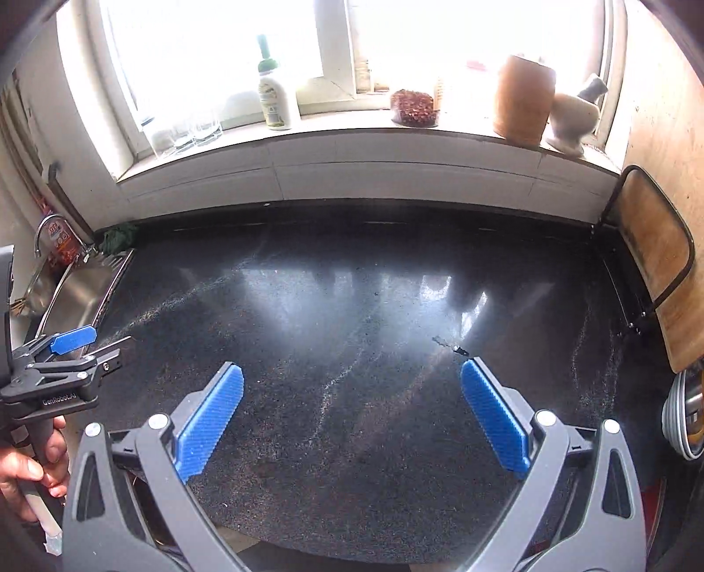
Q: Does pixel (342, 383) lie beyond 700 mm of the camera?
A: no
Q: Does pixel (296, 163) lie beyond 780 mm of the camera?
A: no
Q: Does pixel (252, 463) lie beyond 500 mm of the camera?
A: no
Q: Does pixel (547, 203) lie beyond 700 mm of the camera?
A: no
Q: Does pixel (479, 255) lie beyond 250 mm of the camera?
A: yes
